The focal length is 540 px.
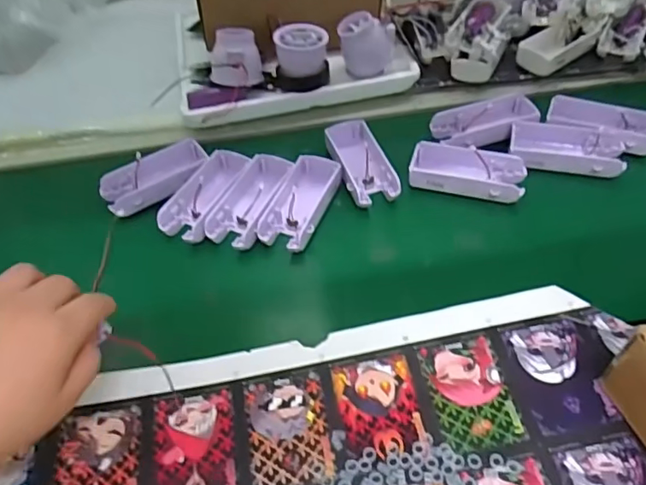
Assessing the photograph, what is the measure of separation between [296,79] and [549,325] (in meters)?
0.372

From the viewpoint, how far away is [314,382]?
1.330 feet

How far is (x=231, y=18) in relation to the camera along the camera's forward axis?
2.047ft

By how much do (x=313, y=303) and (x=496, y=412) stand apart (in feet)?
0.634

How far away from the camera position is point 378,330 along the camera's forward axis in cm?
42.9

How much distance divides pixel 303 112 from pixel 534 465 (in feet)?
1.409

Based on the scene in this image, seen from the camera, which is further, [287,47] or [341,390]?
[287,47]

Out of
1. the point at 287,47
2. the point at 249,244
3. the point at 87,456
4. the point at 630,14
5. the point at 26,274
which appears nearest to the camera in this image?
the point at 26,274

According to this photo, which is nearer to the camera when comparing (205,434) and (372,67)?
(205,434)

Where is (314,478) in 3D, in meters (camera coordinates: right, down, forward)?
(-0.006, 0.158, 0.360)

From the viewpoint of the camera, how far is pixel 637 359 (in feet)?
1.104

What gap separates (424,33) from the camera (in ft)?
2.181

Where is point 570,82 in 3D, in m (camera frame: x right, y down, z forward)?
(0.283, -0.184, 0.618)

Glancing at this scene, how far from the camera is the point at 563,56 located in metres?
0.618

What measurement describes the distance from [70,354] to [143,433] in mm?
105

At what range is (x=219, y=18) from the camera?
0.622 m

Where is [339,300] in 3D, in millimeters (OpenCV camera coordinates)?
(16, 55, 506)

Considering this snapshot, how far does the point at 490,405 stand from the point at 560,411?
4.8 cm

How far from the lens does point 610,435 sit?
1.201 feet

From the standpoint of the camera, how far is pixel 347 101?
61.9 cm

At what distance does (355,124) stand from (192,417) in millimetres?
342

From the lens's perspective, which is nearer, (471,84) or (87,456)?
(87,456)

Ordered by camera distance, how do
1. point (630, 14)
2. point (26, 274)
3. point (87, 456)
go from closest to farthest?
point (26, 274) → point (87, 456) → point (630, 14)
